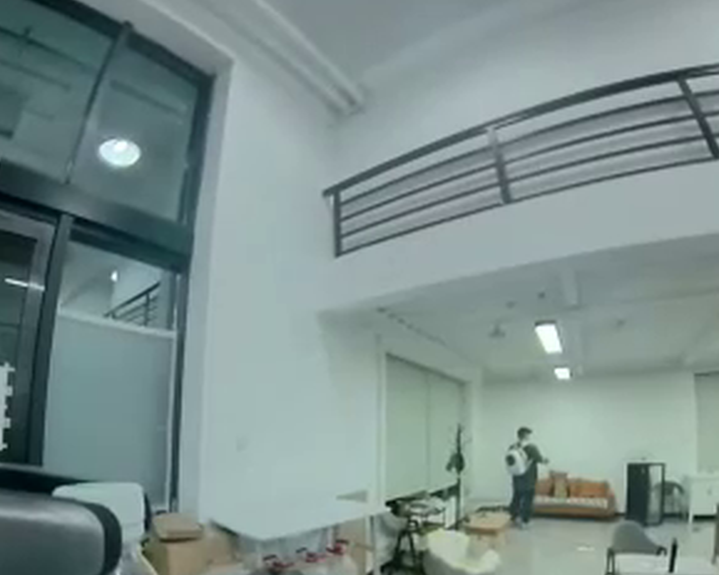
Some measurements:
Q1. How far into the scene is the spot at (x=242, y=506), counting from the camera (m)?
A1. 2.15 m

Q2. depth of the spot at (x=70, y=237)
In m, please.
A2. 2.01 m

Q3. From where this photo was taken, how far away is the spot at (x=446, y=289) (m)?
A3. 2.90 m

Q4. Quick one: depth of the spot at (x=461, y=225) (m)?
A4. 2.84 m

Q5. Please compute the straight-line distance between the spot at (x=242, y=506) and the spot at (x=446, y=289). In m, please.
A5. 2.18 m

Q6. Am I right that the spot at (x=568, y=426) is closer to the camera than the spot at (x=329, y=220), or not? Answer yes or no.
A6. no

Q7. So how far is the spot at (x=568, y=426) from the spot at (x=461, y=225) (m)?
A7. 5.27 m

